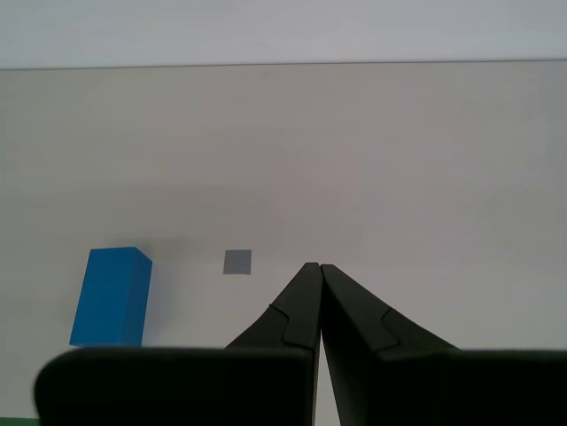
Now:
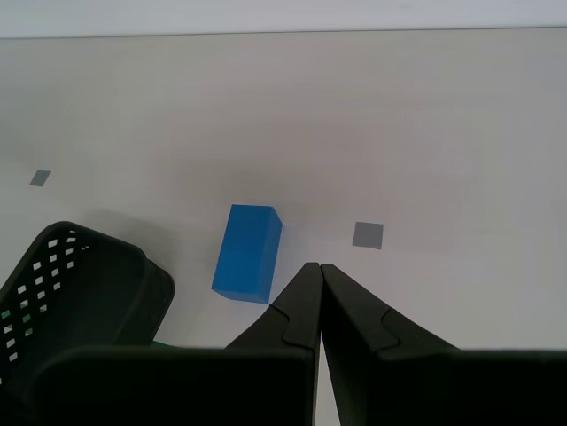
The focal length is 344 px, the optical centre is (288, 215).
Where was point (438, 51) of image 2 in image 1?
[291, 83]
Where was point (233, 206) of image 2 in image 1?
[92, 251]
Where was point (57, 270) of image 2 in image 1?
out of view
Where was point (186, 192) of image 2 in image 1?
[44, 239]
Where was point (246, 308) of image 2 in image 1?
hidden
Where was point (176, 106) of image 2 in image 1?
[29, 146]
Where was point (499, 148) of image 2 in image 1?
[347, 169]
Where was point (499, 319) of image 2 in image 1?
hidden
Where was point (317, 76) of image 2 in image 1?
[182, 110]
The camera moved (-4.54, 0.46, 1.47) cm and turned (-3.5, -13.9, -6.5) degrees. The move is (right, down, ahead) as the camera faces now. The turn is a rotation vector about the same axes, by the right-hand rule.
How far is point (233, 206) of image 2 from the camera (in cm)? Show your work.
Match in image 1: (92, 251)
Lens distortion: small
Without the rotation = (92, 251) rotated by (3.5, 13.9, 6.5) degrees = (190, 212)
Disparity in x = 190 - 233 = -43 px
Pixels from centre = 190 - 288 = -98 px
Depth = (focal length * move right - pixels from centre * move ahead) / disparity = (344 * (-4.54) - (-98) * 1.47) / (-43) = (-1561.76 - (-144.06)) / (-43) = -1417.7 / (-43) = 33.0 cm
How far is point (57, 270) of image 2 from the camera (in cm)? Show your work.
Match in image 1: out of view, so can't triangulate
Estimated depth ~ 35.2 cm
